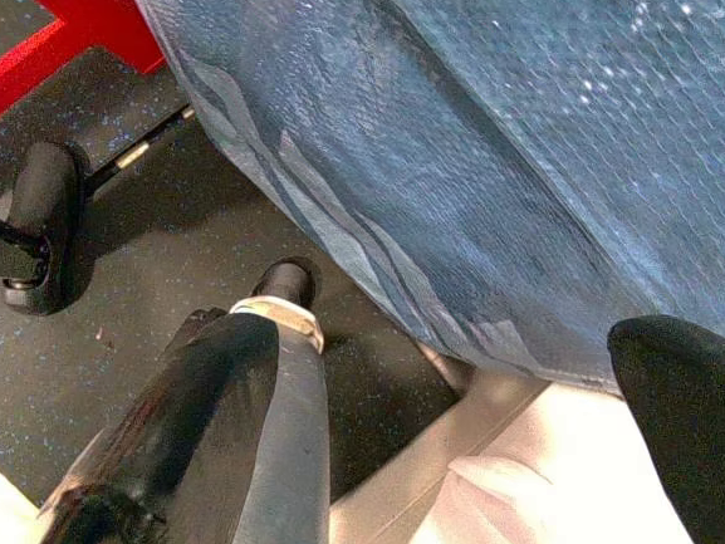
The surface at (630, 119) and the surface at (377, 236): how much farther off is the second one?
0.156 m
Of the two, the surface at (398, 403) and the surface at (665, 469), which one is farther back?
The surface at (398, 403)
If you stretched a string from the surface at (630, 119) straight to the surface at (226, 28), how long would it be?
0.174 m
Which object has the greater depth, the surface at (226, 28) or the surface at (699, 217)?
The surface at (226, 28)
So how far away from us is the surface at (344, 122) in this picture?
0.180 m
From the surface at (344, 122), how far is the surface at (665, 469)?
0.141 m
